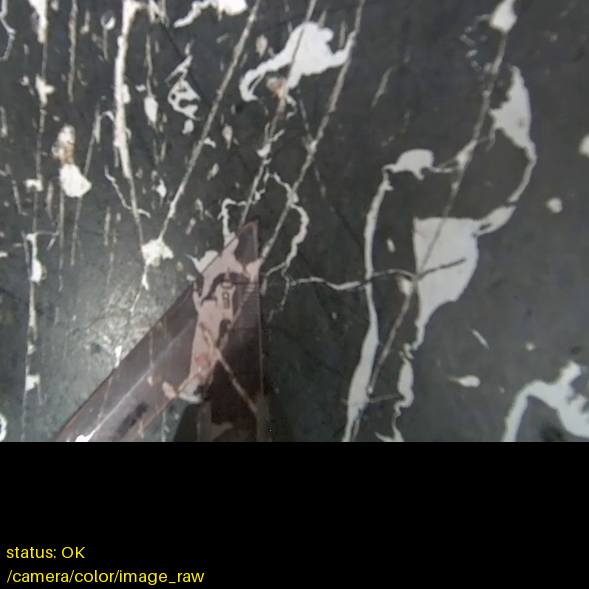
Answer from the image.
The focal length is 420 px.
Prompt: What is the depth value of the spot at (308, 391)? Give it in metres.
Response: Roughly 0.091 meters.

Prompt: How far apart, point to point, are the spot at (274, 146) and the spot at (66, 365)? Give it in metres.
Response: Roughly 0.063 meters.

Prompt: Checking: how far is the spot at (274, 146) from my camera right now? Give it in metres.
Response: 0.079 meters, roughly.

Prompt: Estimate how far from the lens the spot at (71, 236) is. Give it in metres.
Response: 0.081 meters from the camera.

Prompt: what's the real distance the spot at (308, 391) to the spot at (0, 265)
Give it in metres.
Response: 0.069 meters

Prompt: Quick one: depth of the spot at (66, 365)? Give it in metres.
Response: 0.088 meters.

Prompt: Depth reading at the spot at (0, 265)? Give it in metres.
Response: Somewhere near 0.081 meters.

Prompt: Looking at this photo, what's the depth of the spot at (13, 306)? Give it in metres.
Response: The depth is 0.084 meters.

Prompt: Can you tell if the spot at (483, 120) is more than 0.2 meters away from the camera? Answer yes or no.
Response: no

